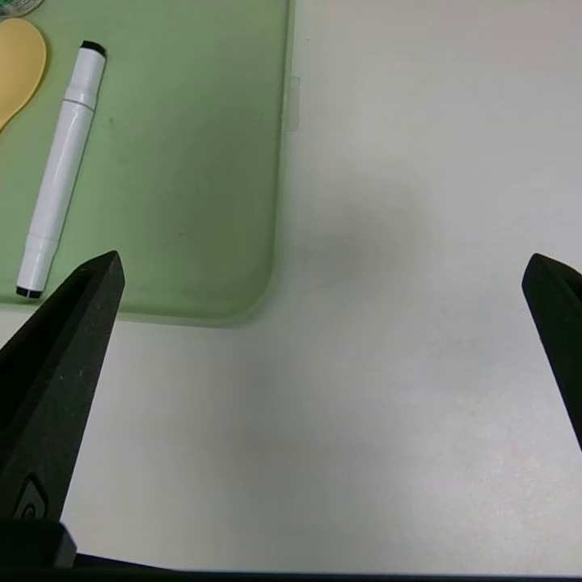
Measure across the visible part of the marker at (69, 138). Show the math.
Physical span: about 15.4 cm
Endpoints: (28, 296), (95, 42)
Apparent span = sqrt((95 - 28)^2 + (296 - 42)^2) = 263 px
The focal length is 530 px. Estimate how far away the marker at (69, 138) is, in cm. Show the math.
Depth = focal length * physical span / apparent span = 530 * 15.4 / 263 = 31.0 cm
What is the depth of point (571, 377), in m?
0.107
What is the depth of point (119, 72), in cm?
31.7
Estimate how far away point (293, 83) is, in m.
0.300
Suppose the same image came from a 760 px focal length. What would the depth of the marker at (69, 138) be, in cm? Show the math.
Depth = focal length * physical span / apparent span = 760 * 15.4 / 263 = 44.5 cm
